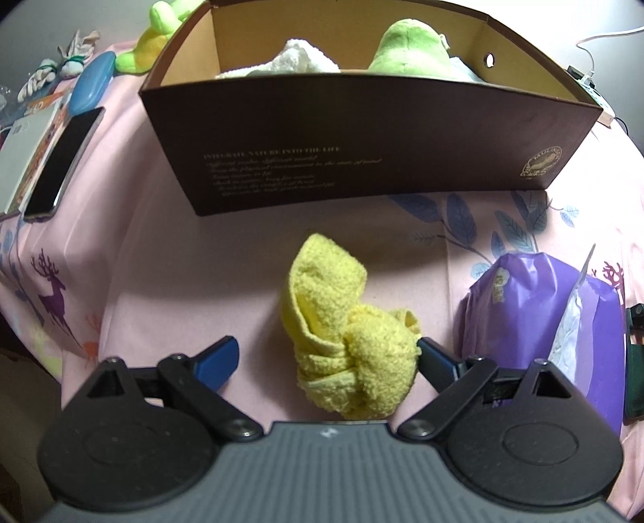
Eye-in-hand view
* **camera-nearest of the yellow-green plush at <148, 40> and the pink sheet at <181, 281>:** The pink sheet.
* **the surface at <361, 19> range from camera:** 25 cm.
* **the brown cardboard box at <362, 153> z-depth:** 17 cm.
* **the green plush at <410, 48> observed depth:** 18 cm.
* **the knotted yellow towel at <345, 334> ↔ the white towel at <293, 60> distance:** 23 cm.
